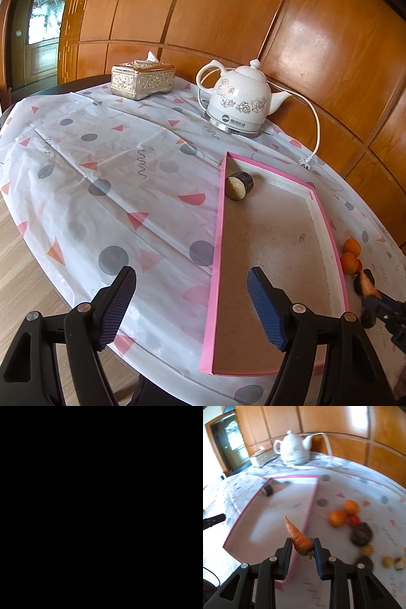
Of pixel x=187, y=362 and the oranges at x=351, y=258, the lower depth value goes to pixel x=187, y=362.
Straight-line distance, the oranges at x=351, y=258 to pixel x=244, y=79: 41.6 centimeters.
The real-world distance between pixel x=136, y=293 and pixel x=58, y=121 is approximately 39.8 centimeters.
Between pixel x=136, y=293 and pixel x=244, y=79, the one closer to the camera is pixel x=136, y=293.
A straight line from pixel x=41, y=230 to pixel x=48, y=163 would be 11.2 centimeters long.
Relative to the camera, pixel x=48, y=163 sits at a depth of 21.8 centimeters.
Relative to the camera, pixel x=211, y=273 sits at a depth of 18.9 centimeters.
